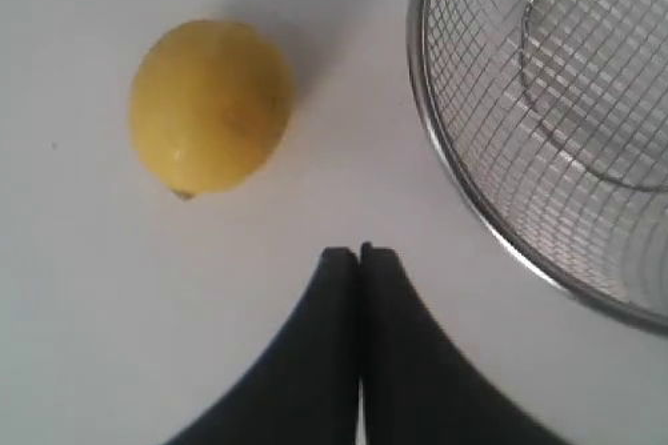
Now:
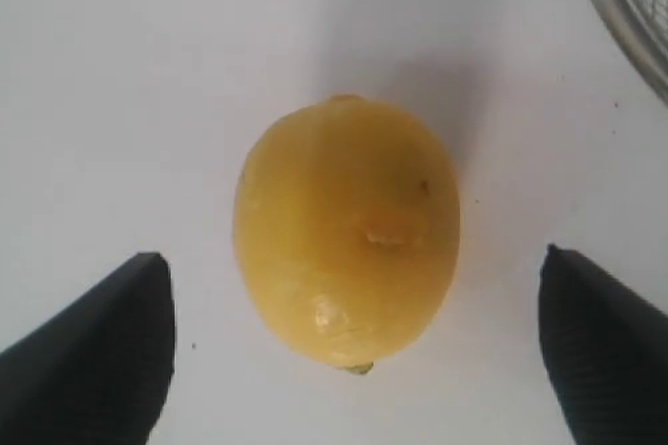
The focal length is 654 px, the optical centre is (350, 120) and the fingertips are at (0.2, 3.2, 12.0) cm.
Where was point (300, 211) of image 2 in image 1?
[193, 82]
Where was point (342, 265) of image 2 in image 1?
[206, 125]
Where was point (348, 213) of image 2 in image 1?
[224, 97]
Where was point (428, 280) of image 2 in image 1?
[252, 154]
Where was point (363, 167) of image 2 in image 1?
[242, 72]
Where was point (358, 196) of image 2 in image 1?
[232, 88]
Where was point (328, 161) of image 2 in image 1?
[222, 61]
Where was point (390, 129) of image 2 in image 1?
[266, 57]
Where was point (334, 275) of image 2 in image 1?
[199, 128]
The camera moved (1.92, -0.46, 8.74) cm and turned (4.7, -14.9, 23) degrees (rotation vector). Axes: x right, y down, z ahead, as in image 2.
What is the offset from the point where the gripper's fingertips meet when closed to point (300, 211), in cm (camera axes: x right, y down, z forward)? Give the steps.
Same point in image 1: (193, 82)
Lens distortion: small
Corrected for the turn = (193, 82) rotated by (-4.7, 14.9, -23) degrees = (370, 164)
Parallax in x = 370 - 300 = 70 px
Pixels from centre = 370 - 350 = 20 px
Depth = (focal length * move right - pixels from centre * move ahead) / parallax = (654 * 1.92 - 20 * 8.74) / 70 = (1255.68 - 174.8) / 70 = 1080.88 / 70 = 15.4 cm
Right of the camera = (x - centre x) * depth / focal length = (300 - 350) * 15.4 / 654 = -1.2 cm
Down from the camera = (y - centre y) * depth / focal length = (211 - 120) * 15.4 / 654 = 2.1 cm
Offset = (right, down, depth) - fingertips = (-1.2, 2.1, 15.4) - (0.2, 3.2, 12.0) = (-1.4, -1.1, 3.4) cm
If I closed now, would that point be between the fingertips? no
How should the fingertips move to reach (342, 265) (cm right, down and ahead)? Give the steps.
Same point in image 1: (206, 125)
Lens distortion: small
Corrected for the turn = (206, 125) rotated by (-4.7, 14.9, -23) degrees = (397, 199)
Parallax in y = 199 - 265 = -66 px
Pixels from centre = 199 - 120 = 79 px
Depth = (focal length * move down - pixels from centre * move ahead) / parallax = (654 * (-0.46) - 79 * 8.74) / (-66) = (-300.84 - 690.46) / (-66) = -991.3 / (-66) = 15.0 cm
Right of the camera = (x - centre x) * depth / focal length = (342 - 350) * 15.0 / 654 = -0.2 cm
Down from the camera = (y - centre y) * depth / focal length = (265 - 120) * 15.0 / 654 = 3.3 cm
Offset = (right, down, depth) - fingertips = (-0.2, 3.3, 15.0) - (0.2, 3.2, 12.0) = (-0.4, 0.1, 3.0) cm
If I closed now, would that point be between the fingertips? no
